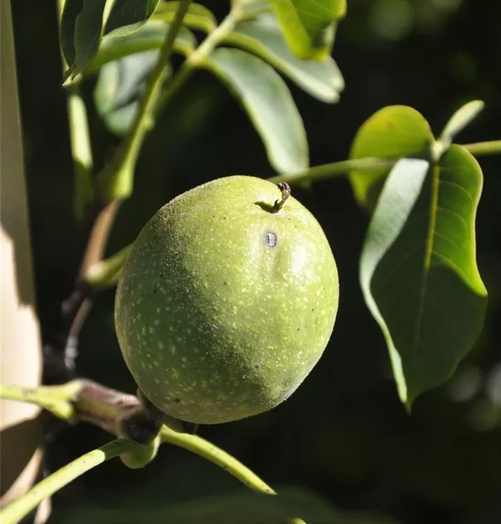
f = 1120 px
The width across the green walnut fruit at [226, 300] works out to 4.7 cm.
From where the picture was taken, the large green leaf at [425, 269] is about 24.2 cm away.
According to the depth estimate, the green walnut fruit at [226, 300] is 20.3 cm from the camera.
